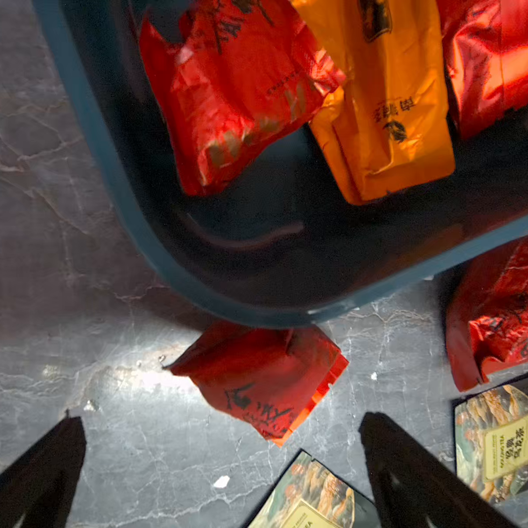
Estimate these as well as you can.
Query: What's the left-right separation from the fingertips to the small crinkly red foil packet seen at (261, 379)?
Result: Relative to the jaws, the side-to-side position of the small crinkly red foil packet seen at (261, 379) is 1.3 centimetres right.
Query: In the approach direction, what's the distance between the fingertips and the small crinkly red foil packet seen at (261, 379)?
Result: The along-axis distance from the fingertips to the small crinkly red foil packet seen at (261, 379) works out to 1.3 centimetres.
